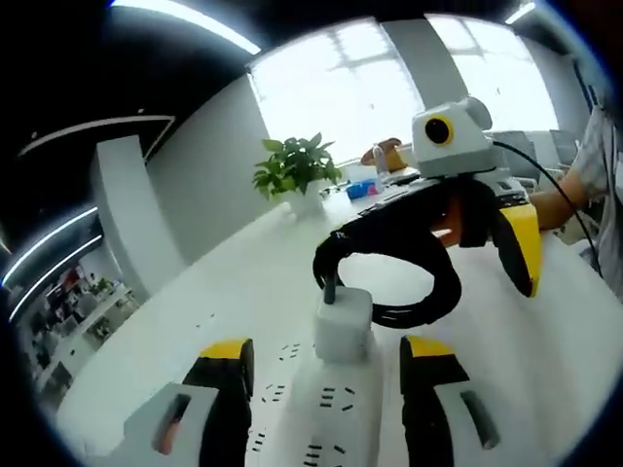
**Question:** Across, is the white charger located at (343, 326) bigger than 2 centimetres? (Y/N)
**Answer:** Y

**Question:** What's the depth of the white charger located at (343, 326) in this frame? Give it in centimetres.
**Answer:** The camera is 12.1 centimetres from the white charger located at (343, 326).

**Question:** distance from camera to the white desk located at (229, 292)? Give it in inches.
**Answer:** That's 15.9 inches.

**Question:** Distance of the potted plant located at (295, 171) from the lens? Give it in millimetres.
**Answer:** 724 millimetres.

